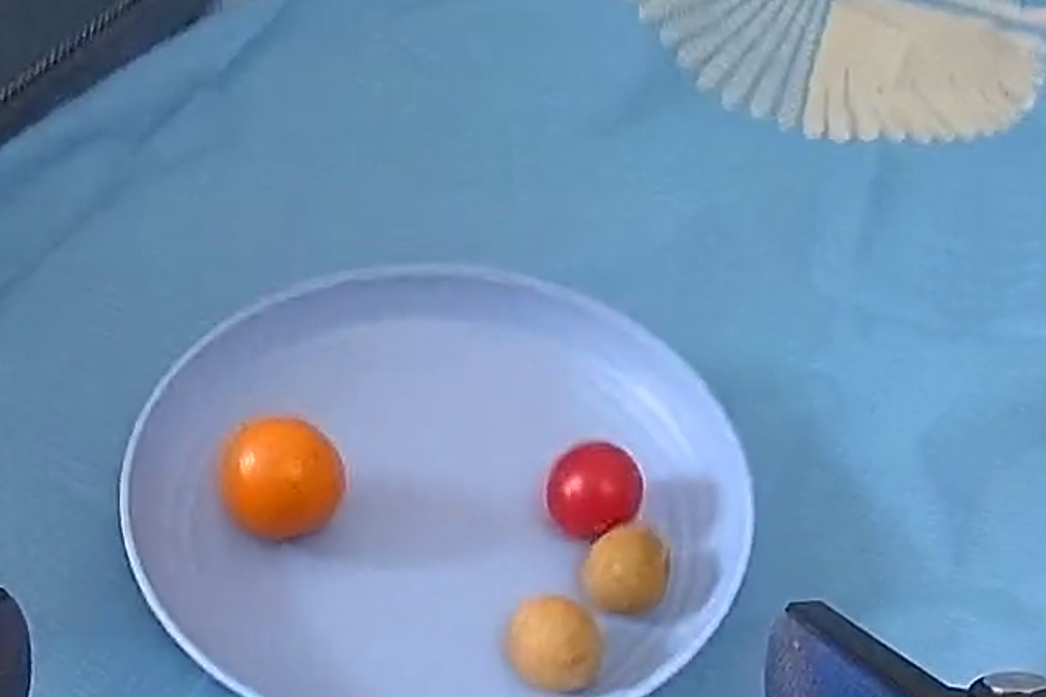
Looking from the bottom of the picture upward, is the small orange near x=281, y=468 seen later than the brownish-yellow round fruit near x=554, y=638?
Yes

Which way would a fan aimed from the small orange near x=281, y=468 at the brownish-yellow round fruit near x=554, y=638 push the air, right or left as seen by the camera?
Right

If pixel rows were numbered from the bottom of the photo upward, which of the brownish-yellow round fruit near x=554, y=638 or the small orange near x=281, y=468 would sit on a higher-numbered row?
The small orange

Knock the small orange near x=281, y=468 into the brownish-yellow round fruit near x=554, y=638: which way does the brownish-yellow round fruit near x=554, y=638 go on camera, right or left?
Right

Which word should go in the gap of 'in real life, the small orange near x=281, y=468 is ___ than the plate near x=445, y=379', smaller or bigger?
Smaller

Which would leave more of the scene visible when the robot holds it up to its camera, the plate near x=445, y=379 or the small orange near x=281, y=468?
The small orange

